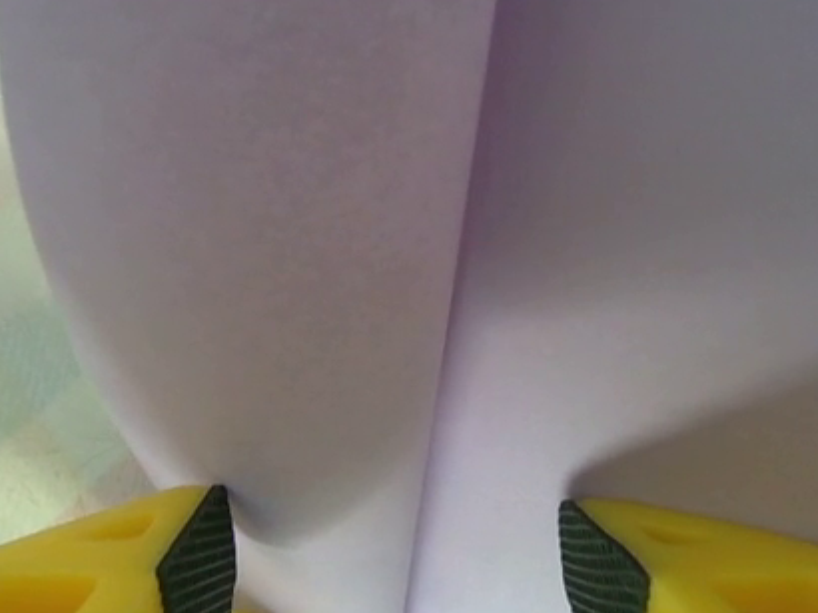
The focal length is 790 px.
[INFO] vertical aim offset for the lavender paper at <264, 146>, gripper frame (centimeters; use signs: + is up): 4.4
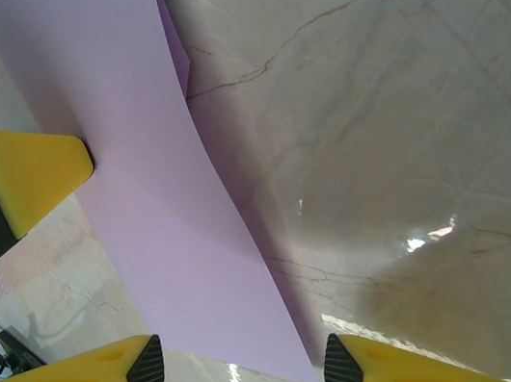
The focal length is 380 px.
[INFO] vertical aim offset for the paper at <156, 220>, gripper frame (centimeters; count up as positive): 0.9
